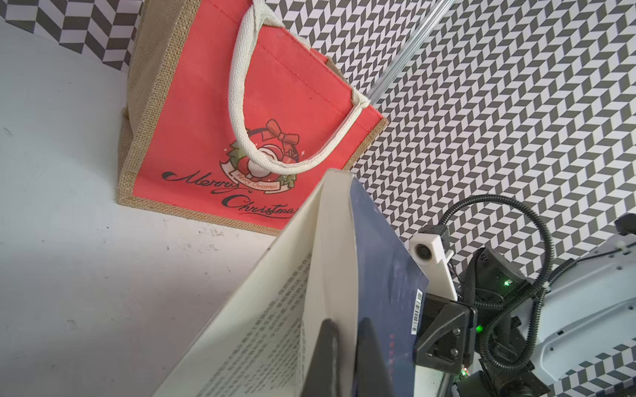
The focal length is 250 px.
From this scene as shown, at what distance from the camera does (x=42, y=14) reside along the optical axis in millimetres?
376

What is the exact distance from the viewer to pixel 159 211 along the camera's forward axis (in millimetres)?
319

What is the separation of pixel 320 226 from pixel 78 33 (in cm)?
55.3

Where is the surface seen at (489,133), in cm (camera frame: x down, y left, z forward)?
(-16.8, -47.5, 69.5)

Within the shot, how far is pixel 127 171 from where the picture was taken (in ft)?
0.89

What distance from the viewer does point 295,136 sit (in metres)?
0.32

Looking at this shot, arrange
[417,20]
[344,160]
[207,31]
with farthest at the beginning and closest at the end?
[417,20]
[344,160]
[207,31]

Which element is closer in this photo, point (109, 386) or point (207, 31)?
point (109, 386)

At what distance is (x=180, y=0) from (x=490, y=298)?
0.42 meters

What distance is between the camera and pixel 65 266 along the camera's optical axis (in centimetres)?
21.8

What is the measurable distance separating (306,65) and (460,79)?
2.201 ft

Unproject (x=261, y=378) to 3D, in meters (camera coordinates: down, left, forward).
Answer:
(0.098, 0.033, 0.141)

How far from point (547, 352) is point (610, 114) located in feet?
1.91

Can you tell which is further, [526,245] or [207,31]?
[526,245]

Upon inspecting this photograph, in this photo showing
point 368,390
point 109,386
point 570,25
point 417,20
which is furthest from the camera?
point 417,20

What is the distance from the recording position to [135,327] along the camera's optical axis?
0.714ft

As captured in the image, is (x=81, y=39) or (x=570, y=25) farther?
(x=570, y=25)

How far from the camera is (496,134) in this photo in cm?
68.5

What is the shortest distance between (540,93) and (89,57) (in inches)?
38.45

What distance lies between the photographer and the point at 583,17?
60.6cm

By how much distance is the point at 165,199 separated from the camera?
312 millimetres

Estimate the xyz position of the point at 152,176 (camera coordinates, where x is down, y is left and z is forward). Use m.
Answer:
(-0.023, 0.190, 0.287)

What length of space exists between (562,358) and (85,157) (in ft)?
2.11
